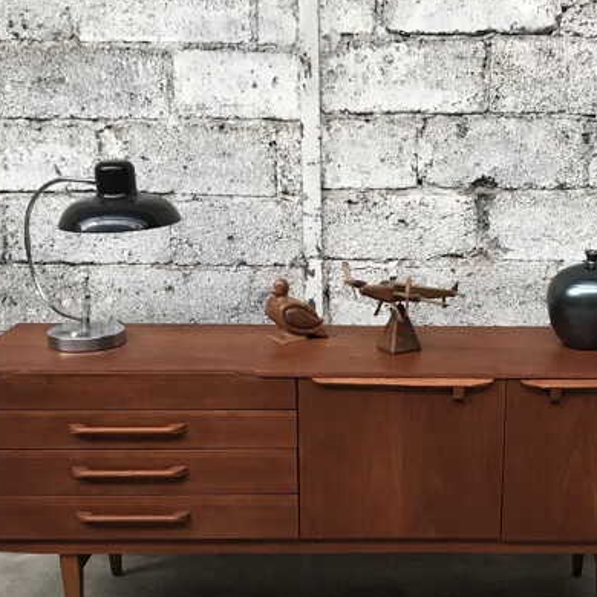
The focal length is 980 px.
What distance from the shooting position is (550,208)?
3.02 m

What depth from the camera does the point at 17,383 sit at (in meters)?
2.58

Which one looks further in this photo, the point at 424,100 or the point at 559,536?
the point at 424,100

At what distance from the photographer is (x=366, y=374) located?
250 centimetres

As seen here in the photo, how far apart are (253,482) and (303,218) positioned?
0.91 metres

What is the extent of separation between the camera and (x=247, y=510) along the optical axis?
8.57ft

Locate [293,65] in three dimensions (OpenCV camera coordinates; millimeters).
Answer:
(-11, -700, 3026)

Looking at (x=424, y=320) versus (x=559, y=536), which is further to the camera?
(x=424, y=320)

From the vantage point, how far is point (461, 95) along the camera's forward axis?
299 centimetres

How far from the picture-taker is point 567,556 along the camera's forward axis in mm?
3055

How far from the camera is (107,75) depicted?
3.12 metres

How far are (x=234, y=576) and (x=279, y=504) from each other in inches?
22.4

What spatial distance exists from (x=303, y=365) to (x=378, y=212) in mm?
718

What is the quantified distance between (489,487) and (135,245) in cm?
139

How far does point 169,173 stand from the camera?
315cm

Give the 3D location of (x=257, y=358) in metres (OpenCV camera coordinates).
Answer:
(-0.11, 0.16, 2.64)

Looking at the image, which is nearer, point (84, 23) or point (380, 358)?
point (380, 358)

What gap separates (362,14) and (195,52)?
516 mm

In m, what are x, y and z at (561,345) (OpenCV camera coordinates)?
(0.74, 0.13, 2.70)

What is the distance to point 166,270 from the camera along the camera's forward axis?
3.22 metres

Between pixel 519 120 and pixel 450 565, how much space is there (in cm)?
141
